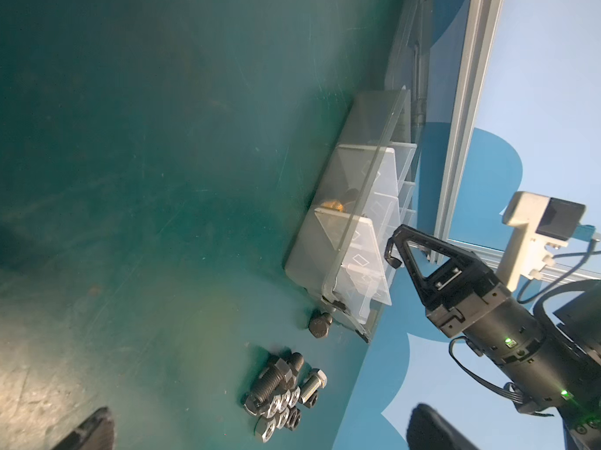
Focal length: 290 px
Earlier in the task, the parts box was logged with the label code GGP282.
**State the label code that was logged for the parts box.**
GGP282

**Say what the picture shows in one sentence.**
The picture shows a robot arm near a clear divided box and some loose metal fasteners on a green work surface, seen from a sideways camera.

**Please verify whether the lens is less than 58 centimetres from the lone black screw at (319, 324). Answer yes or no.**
Yes.

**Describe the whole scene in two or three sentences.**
A clear plastic box with dividers sits on a dark green surface, next to a small group of metal bolts, nuts and washers. A black robot arm with a gripper and a white attachment reaches in from the right. The background is a panel in shades of blue and white, and dark gripper tips show at the bottom edge.

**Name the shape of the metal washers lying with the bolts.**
Round, ring-shaped

